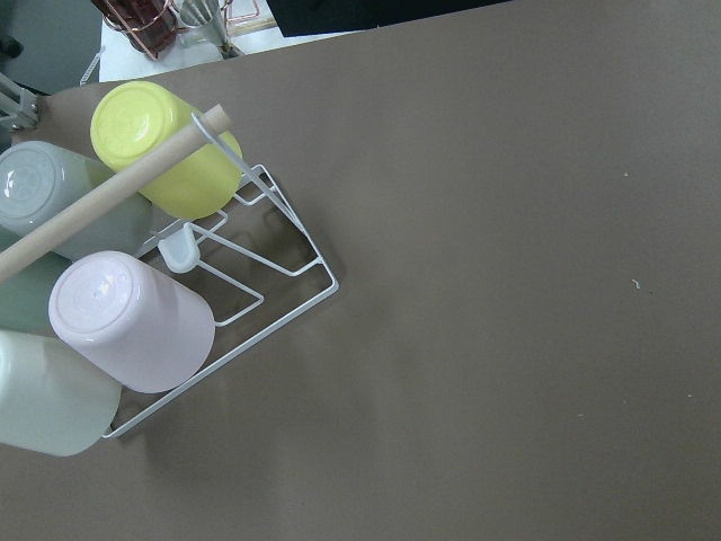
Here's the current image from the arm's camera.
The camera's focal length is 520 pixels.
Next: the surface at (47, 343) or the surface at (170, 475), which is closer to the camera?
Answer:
surface at (47, 343)
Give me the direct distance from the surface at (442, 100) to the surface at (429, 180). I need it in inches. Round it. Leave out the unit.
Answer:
3
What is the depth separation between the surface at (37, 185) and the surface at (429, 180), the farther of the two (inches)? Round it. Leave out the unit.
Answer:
5
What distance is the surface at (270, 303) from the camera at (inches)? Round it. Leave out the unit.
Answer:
17
